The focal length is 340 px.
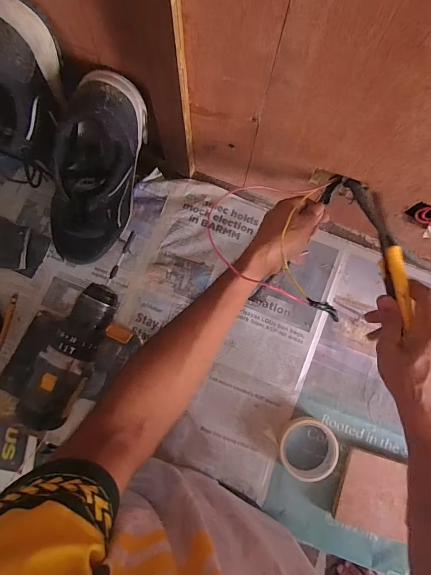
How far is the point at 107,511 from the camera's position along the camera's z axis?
232 millimetres

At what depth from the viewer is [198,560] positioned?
0.880 ft

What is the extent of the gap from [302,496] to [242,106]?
570 mm

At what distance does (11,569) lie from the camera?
0.169m

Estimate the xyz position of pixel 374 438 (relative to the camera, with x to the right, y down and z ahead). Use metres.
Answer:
(0.261, 0.248, 0.558)

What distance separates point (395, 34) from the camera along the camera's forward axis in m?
0.254

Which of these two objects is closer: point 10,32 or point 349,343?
point 10,32

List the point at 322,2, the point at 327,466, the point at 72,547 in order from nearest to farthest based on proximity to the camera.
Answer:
the point at 72,547, the point at 322,2, the point at 327,466

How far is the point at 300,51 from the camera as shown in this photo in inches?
11.72

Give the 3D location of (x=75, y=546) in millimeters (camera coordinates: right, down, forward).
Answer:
(-79, 146, 192)

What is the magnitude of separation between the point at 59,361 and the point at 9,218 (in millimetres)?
387

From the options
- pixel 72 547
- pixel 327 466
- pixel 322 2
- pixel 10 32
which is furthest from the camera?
pixel 327 466

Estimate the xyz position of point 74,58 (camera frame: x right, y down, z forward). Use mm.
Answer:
(-170, -276, 410)

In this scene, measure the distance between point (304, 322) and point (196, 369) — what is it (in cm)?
27.7

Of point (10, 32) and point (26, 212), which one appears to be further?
point (26, 212)

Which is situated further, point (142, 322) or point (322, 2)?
point (142, 322)

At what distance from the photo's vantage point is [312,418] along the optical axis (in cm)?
54.8

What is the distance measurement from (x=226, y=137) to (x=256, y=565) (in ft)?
1.608

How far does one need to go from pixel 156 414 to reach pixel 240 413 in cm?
25.4

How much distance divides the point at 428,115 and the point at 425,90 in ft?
0.096

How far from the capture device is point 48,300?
0.571 metres

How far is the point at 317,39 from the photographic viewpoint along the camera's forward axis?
282 mm

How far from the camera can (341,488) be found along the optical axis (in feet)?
1.763
